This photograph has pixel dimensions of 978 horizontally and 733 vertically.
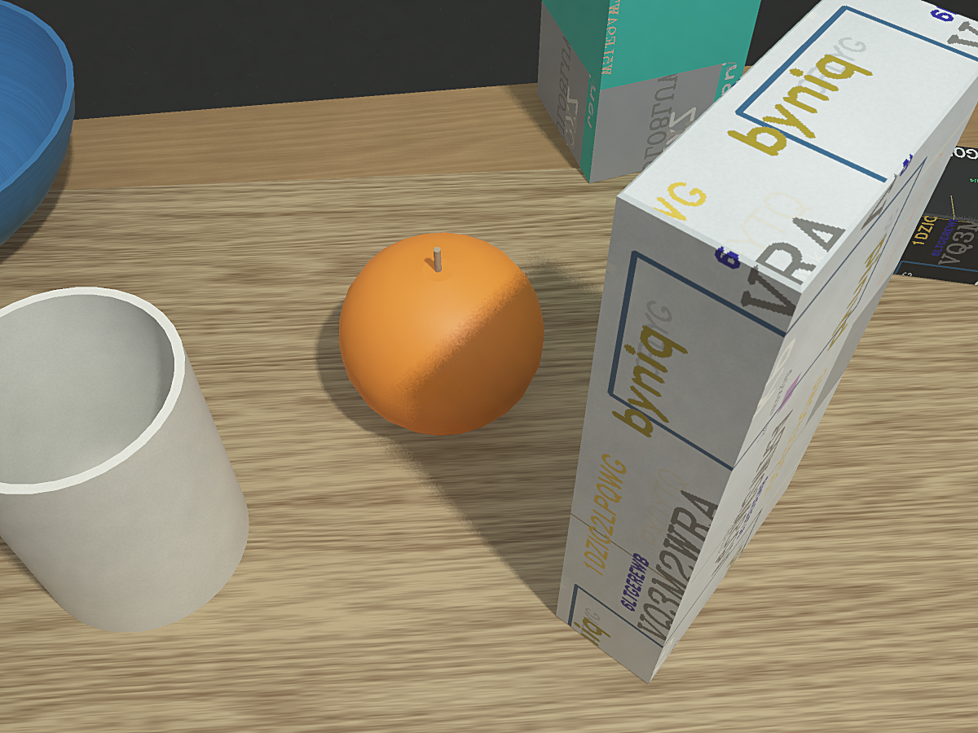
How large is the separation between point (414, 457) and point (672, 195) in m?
0.217

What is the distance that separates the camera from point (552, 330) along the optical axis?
1.358 feet

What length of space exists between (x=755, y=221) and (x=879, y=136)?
0.119ft

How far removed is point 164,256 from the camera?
439 millimetres

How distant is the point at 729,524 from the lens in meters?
0.267

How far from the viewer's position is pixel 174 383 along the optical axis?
279 millimetres

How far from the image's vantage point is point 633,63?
1.376 feet

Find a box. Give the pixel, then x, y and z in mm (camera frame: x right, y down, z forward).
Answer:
[749,304], at (47, -11, 176)

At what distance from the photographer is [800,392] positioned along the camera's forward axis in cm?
24.0

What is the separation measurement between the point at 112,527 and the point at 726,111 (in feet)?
0.664

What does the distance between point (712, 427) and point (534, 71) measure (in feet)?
5.879

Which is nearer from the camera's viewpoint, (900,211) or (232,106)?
(900,211)

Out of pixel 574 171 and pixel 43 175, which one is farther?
pixel 574 171

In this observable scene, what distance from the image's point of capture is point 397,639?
332 millimetres

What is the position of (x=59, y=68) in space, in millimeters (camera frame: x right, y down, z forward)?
(-194, -135, 440)

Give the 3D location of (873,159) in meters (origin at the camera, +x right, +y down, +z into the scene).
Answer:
(0.073, -0.039, 0.185)

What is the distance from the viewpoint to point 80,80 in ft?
6.163

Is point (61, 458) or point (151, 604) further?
point (61, 458)
